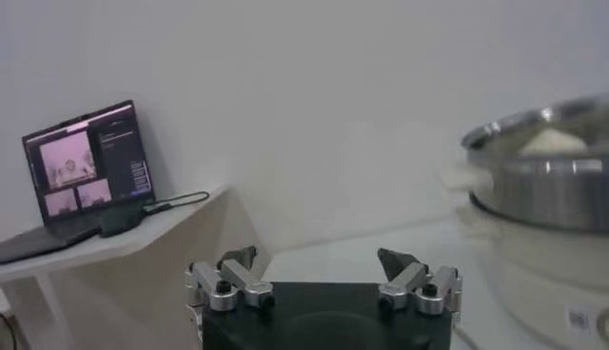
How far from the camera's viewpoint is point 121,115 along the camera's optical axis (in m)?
0.749

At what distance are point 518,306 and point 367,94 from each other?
18.63 inches

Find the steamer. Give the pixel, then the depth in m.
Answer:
(542, 180), 0.275 m

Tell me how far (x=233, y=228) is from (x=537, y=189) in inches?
26.00

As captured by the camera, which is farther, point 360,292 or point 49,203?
point 49,203

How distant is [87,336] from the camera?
95.3 centimetres

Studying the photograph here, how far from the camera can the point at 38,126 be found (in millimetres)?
834

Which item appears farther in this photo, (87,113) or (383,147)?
(87,113)

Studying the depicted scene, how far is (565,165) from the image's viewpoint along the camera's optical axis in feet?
0.843

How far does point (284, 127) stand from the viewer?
726 millimetres

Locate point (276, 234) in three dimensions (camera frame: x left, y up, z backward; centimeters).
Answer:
(7.4, -14.4, -78.1)

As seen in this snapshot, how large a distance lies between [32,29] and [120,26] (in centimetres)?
24.8

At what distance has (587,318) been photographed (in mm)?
288

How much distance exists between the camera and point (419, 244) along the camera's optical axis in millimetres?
620

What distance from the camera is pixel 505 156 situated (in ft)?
0.989

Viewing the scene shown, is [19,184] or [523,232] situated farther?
[19,184]

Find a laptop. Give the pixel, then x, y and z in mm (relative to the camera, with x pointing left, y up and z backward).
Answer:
[87, 165], at (552, 26, -782)

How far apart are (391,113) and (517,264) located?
1.359 feet

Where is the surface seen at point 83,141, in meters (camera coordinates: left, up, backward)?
(0.559, 0.088, -0.778)
